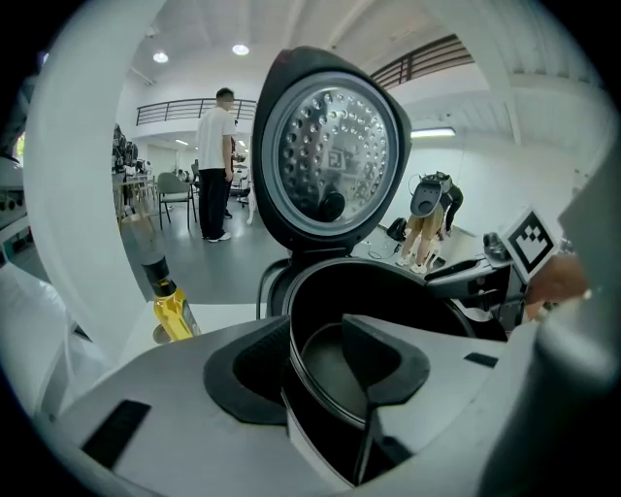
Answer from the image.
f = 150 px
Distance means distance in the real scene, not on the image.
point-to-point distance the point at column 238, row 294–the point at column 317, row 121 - 47 inches.
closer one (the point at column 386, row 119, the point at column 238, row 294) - The point at column 386, row 119.
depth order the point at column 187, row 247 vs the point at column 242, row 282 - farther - The point at column 187, row 247.
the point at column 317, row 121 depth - 6 inches.
